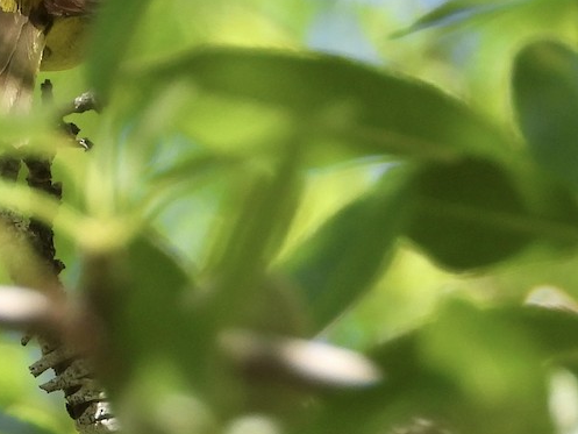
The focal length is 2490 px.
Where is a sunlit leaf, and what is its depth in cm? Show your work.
Location: (341, 101)
Opposite edges: (136, 77), (508, 143)
Apparent span = √((508 − 136)² + (143 − 77)²) = 378 px
Real span ≈ 5.7 cm
Depth = focal length × real span / apparent span = 2490 × 5.7 / 378 = 37.5 cm
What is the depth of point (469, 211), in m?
0.393
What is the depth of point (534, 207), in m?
0.392
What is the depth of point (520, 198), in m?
0.392
